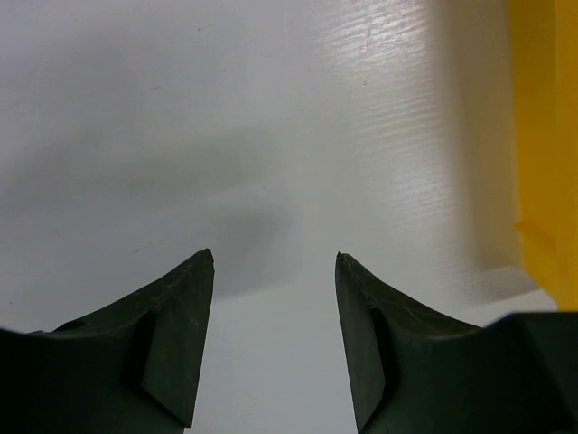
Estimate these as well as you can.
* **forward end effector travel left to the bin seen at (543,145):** 4 cm.
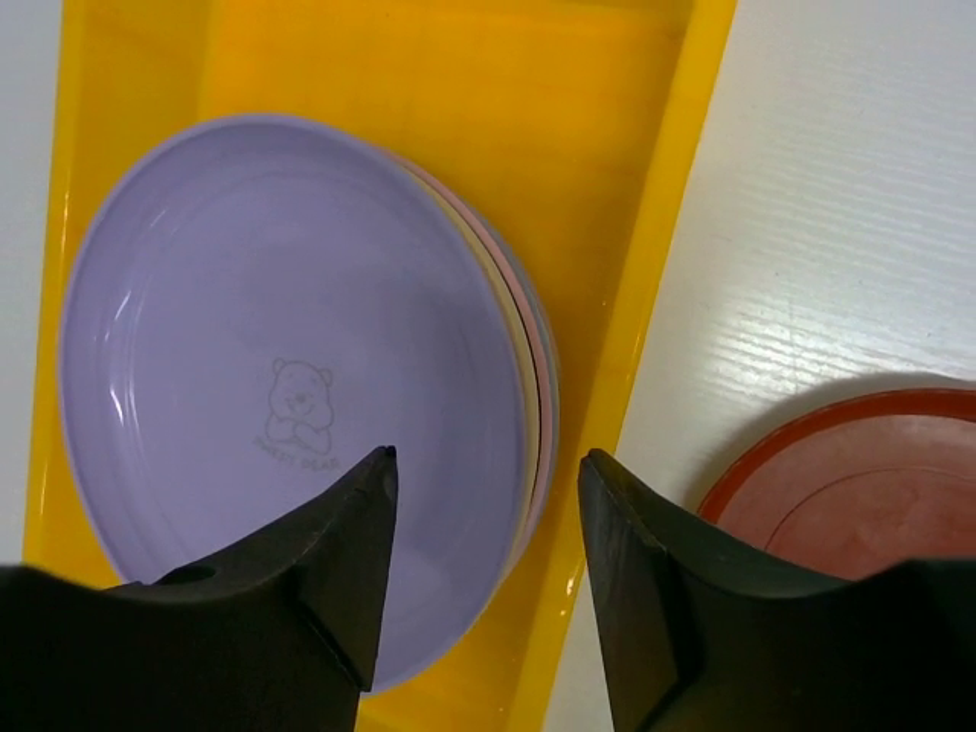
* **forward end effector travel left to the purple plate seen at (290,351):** 8 cm.
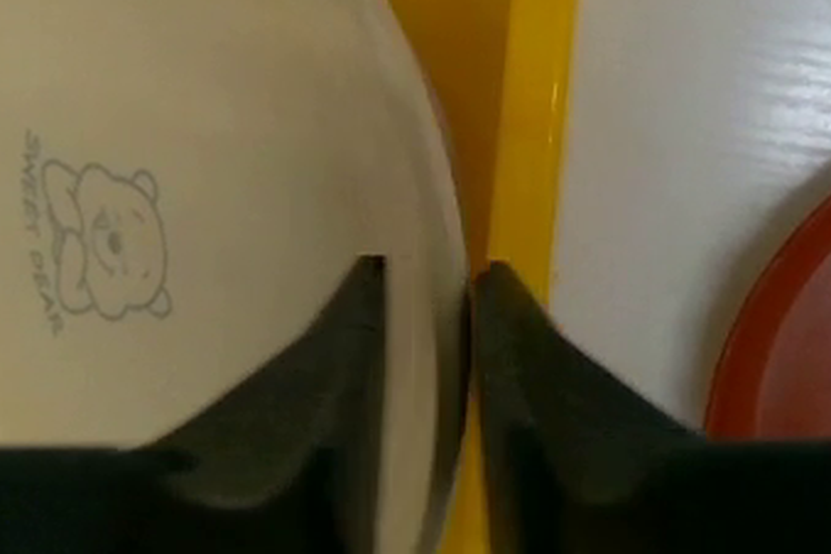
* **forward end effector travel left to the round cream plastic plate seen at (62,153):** 5 cm.
